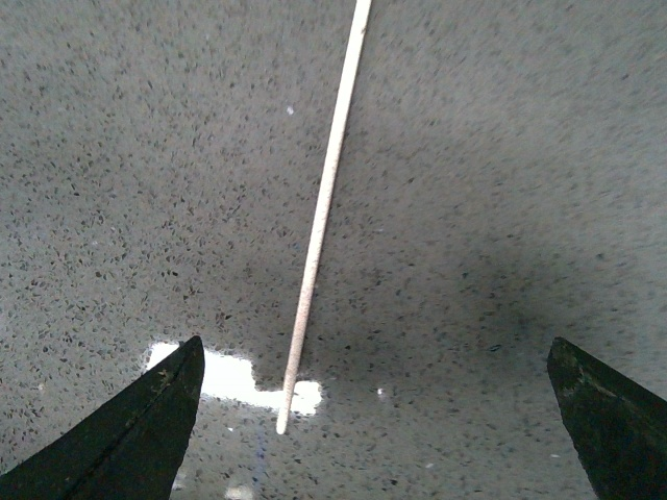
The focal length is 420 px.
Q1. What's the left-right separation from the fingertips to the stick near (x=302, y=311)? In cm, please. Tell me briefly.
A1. Looks like 2.3 cm left.

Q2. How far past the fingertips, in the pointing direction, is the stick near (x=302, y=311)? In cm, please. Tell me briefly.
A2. Still 8.0 cm.

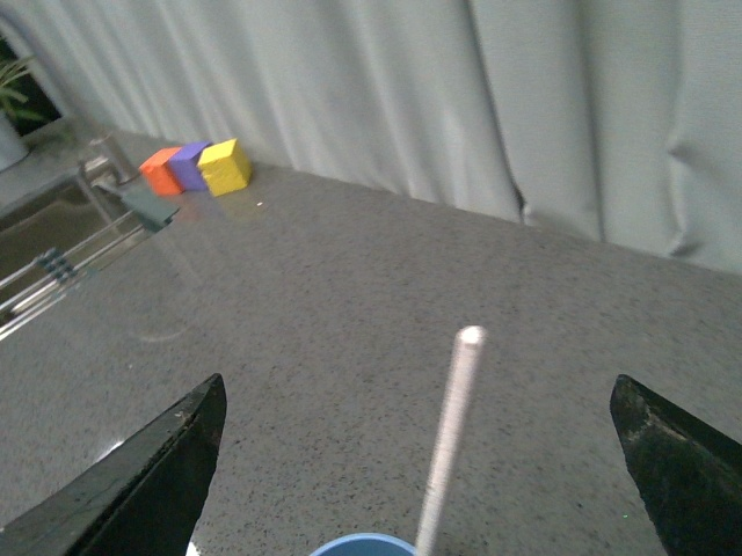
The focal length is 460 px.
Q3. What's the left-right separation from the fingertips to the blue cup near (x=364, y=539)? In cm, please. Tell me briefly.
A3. Looks like 1.1 cm left.

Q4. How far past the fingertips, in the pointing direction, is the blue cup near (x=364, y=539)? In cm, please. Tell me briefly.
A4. Still 3.6 cm.

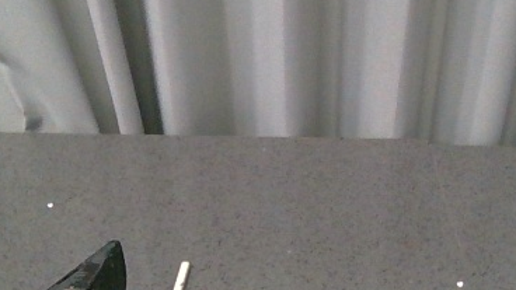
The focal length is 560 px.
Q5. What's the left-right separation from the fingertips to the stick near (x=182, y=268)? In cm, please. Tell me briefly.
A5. Looks like 11.1 cm left.

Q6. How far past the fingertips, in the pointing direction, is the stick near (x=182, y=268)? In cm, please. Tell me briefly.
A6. Still 29.2 cm.

